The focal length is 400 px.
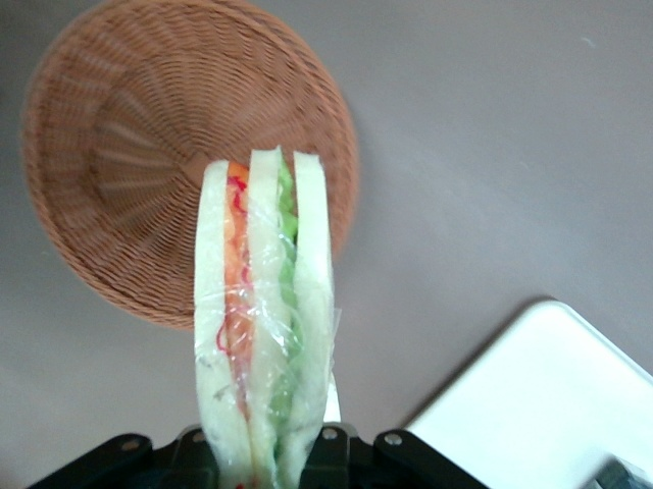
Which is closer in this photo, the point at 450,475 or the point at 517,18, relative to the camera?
the point at 450,475

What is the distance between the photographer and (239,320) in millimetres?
111

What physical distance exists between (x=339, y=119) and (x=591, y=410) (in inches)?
17.08

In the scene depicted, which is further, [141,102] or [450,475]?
[141,102]

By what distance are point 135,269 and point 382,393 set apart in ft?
0.99

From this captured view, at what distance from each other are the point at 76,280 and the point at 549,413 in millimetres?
554

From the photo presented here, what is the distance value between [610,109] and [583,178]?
0.217 ft

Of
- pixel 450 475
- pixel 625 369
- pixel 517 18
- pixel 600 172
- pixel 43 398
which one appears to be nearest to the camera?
pixel 450 475

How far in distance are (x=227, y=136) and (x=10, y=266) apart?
0.936ft

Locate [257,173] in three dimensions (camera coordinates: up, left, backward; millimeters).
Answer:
(24, 23, -127)

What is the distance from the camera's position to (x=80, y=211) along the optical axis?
0.38 metres

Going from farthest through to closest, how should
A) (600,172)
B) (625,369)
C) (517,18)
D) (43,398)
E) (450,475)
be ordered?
(43,398) > (625,369) > (600,172) > (517,18) > (450,475)

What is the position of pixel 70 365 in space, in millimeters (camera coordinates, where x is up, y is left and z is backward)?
(-135, 300, -457)

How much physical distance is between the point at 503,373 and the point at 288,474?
402mm

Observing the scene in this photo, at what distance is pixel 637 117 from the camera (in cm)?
37.2

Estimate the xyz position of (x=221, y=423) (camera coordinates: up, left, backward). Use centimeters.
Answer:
(-4.7, 2.9, -10.6)

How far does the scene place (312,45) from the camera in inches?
14.24

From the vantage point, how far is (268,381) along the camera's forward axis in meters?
0.11

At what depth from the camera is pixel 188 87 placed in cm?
36.0

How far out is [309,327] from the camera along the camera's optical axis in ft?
0.38

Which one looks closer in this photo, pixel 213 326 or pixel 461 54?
pixel 213 326

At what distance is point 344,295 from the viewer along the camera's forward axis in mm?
426

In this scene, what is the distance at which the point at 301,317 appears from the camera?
0.12 metres
